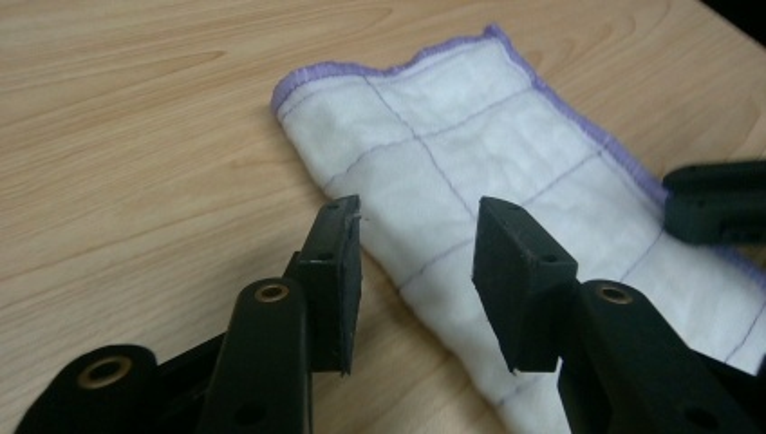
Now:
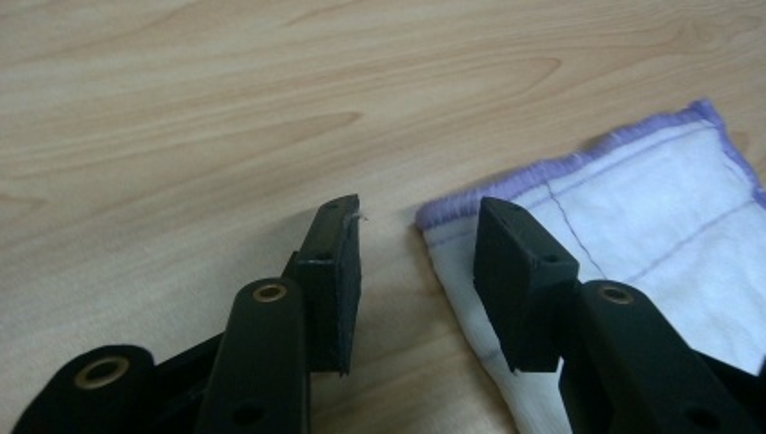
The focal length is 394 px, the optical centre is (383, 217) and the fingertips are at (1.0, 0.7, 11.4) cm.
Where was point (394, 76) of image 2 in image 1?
[251, 26]
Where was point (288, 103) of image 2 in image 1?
[163, 48]
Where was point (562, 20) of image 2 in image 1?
out of view
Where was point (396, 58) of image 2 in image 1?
[253, 14]
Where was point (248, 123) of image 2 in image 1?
[131, 62]
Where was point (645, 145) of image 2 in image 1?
[445, 55]
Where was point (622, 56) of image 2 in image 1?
[442, 5]
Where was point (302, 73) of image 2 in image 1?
[174, 27]
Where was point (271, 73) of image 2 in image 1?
[148, 27]
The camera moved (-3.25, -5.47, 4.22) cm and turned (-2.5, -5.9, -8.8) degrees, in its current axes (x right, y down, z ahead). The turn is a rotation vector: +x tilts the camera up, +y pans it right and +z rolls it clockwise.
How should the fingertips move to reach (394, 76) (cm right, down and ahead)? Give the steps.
Match in image 1: (251, 26)
Lens distortion: small
Without the rotation = (251, 26) rotated by (2.5, 5.9, 8.8) degrees = (324, -6)
Parallax in y = -6 - 76 = -82 px
Pixels from centre = -6 - 217 = -223 px
Depth = (focal length × move down - pixels from centre × move ahead) / parallax = (394 × (-5.47) - (-223) × 4.22) / (-82) = (-2155.18 - (-941.06)) / (-82) = -1214.12 / (-82) = 14.8 cm
Right of the camera = (x - centre x) × depth / focal length = (394 - 383) × 14.8 / 394 = 0.4 cm
Down from the camera = (y - centre y) × depth / focal length = (76 - 217) × 14.8 / 394 = -5.3 cm
Offset = (right, down, depth) - fingertips = (0.4, -5.3, 14.8) - (1.0, 0.7, 11.4) = (-0.6, -6.0, 3.4) cm
Between the fingers? no
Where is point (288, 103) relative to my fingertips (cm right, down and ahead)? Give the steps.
Match in image 1: (163, 48)
Lens distortion: small
Without the rotation = (163, 48) rotated by (2.5, 5.9, 8.8) degrees = (238, 8)
Parallax in y = 8 - 103 = -95 px
Pixels from centre = 8 - 217 = -209 px
Depth = (focal length × move down - pixels from centre × move ahead) / parallax = (394 × (-5.47) - (-209) × 4.22) / (-95) = (-2155.18 - (-881.98)) / (-95) = -1273.2 / (-95) = 13.4 cm
Right of the camera = (x - centre x) × depth / focal length = (288 - 383) × 13.4 / 394 = -3.2 cm
Down from the camera = (y - centre y) × depth / focal length = (103 - 217) × 13.4 / 394 = -3.9 cm
Offset = (right, down, depth) - fingertips = (-3.2, -3.9, 13.4) - (1.0, 0.7, 11.4) = (-4.2, -4.6, 2.0) cm
Between the fingers? no
